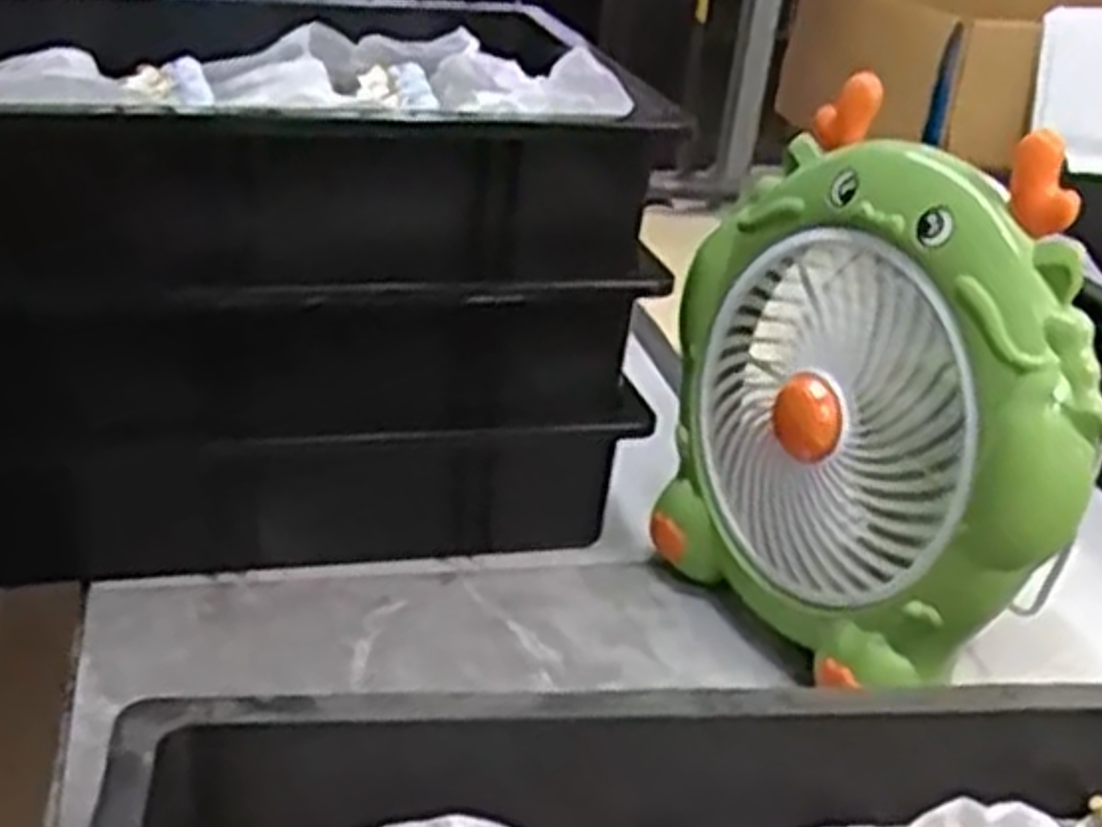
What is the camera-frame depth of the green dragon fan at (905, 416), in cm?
61.9
